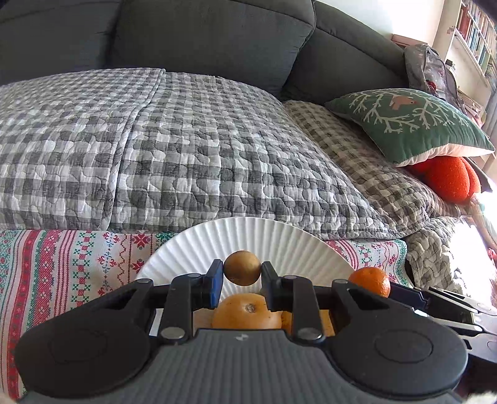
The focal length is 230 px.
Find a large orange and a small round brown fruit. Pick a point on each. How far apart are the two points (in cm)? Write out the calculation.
Large orange: at (247, 312), depth ≈ 15.0 cm
Small round brown fruit: at (242, 268), depth ≈ 14.3 cm
Difference in the image plane ≈ 3.4 cm
Depth difference = 15.0 − 14.3 = 0.7 cm
Straight-line distance = √(difference in the image plane² + depth difference²) = √(3.4² + 0.7²) = 3.5 cm
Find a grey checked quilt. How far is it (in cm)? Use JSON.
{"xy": [186, 149], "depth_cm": 25.2}
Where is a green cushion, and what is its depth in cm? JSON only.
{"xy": [410, 124], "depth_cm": 34.6}
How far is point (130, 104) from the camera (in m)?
0.298
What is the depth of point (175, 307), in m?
0.075
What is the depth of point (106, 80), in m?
0.394
